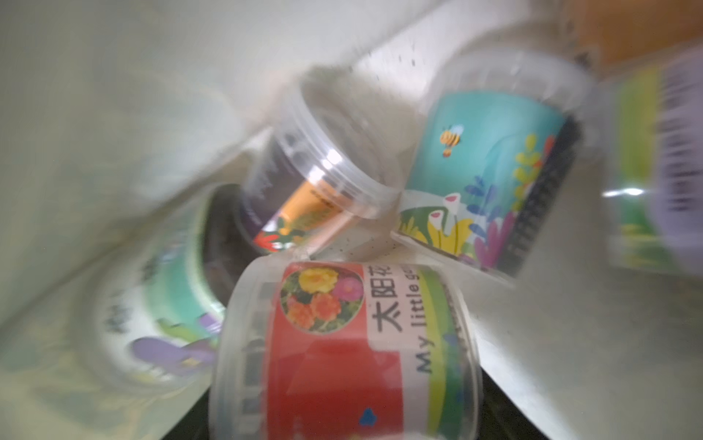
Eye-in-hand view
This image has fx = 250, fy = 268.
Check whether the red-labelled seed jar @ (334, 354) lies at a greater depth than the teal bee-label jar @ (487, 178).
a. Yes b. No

b

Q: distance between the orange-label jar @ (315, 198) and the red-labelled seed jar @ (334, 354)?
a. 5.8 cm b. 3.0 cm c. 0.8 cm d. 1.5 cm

a

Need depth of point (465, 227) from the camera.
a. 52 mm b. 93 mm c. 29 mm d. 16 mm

b

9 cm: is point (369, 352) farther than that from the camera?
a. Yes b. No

b

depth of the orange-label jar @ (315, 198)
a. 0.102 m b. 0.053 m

a

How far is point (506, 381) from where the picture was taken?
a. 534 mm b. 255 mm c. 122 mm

c

